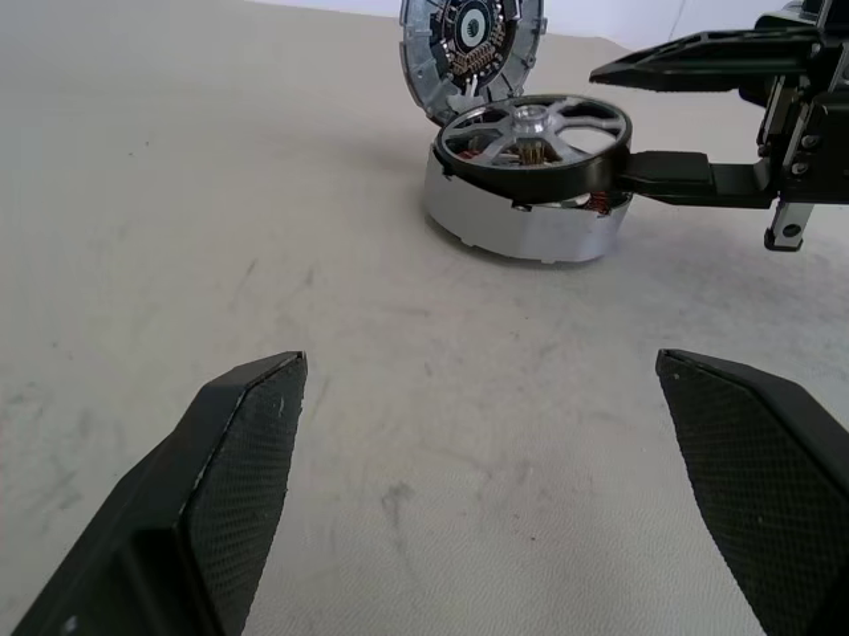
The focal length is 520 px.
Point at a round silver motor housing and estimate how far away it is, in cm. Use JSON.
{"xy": [552, 232], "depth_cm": 21.7}
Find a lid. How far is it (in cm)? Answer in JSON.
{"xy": [467, 49], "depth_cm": 24.3}
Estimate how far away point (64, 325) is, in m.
0.16
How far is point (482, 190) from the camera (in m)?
0.21
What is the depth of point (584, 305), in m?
0.21
